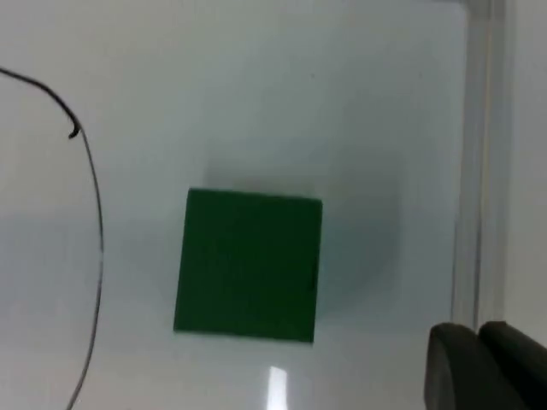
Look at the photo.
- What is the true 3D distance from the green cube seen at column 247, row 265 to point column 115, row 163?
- 95 mm
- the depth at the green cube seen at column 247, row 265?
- 179 mm
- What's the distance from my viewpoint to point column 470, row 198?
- 232 mm
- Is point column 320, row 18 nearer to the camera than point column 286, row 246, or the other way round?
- point column 286, row 246
